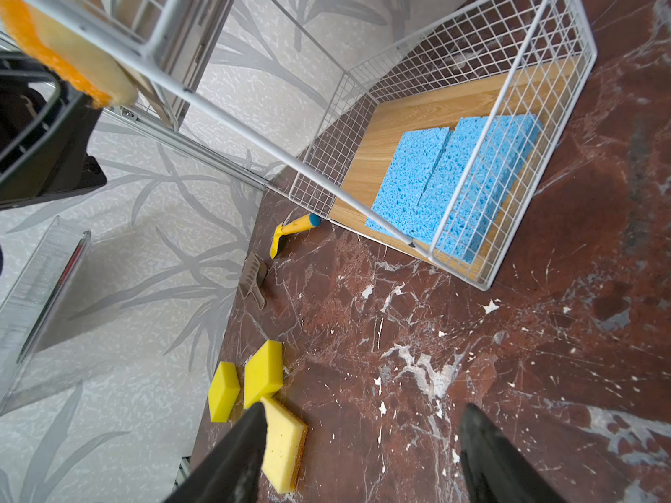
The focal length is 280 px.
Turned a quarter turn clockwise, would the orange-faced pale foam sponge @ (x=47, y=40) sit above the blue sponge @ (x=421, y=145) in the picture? yes
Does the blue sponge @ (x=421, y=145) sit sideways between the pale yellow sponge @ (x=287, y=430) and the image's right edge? yes
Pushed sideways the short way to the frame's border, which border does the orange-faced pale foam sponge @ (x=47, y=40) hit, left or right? left
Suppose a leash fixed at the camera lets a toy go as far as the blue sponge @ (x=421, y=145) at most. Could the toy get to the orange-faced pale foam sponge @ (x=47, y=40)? yes
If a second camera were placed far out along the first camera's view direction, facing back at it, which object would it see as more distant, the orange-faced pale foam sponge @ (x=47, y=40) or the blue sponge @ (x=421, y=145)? the orange-faced pale foam sponge
